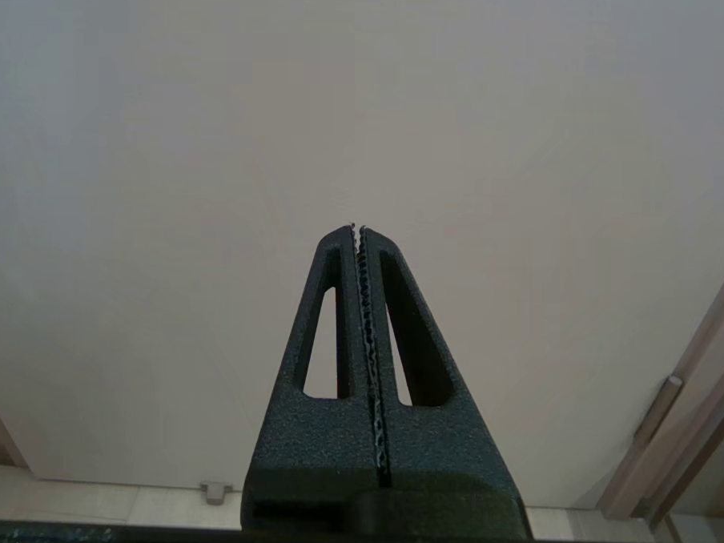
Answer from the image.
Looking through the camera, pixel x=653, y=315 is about 58.2 cm away.
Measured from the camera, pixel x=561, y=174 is 48.6 cm away.
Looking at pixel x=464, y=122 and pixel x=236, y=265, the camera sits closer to pixel x=464, y=122.
